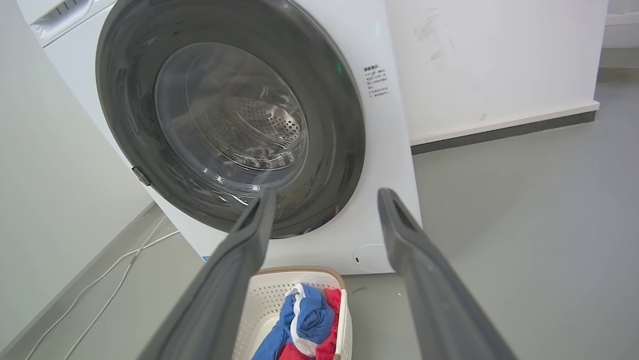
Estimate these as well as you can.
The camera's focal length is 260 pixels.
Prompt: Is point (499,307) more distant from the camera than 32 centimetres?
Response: Yes

